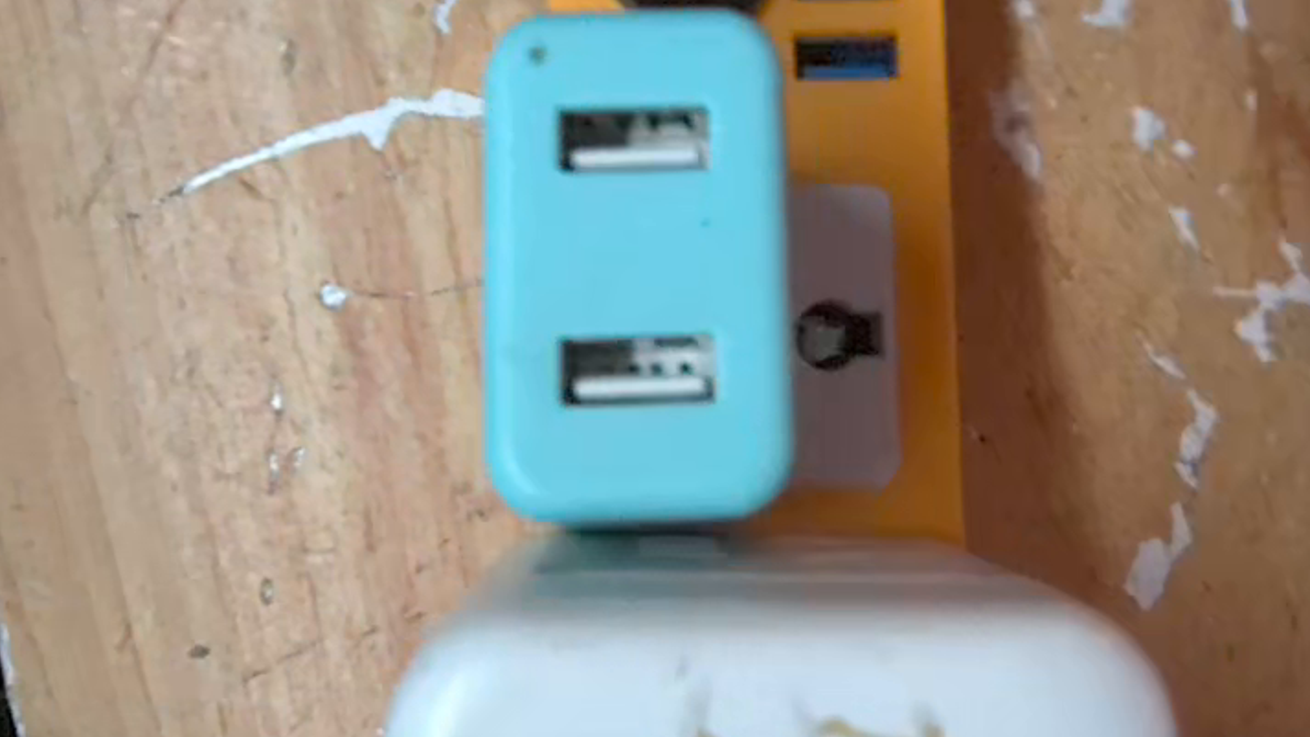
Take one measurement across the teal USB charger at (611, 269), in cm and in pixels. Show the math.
Physical size ≈ 2.4 cm
Endpoints: (482, 272), (789, 266)
Size in the image = sqrt((789 - 482)^2 + (272 - 266)^2) = 307 px
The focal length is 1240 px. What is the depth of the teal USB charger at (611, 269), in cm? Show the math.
Distance from the camera = focal length * physical size / size in the image = 1240 * 2.4 / 307 = 9.7 cm
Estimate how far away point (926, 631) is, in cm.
7.9
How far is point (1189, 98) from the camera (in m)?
0.189
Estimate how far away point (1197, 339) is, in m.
0.189
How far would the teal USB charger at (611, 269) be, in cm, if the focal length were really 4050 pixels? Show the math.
Distance from the camera = focal length * physical size / size in the image = 4050 * 2.4 / 307 = 31.7 cm
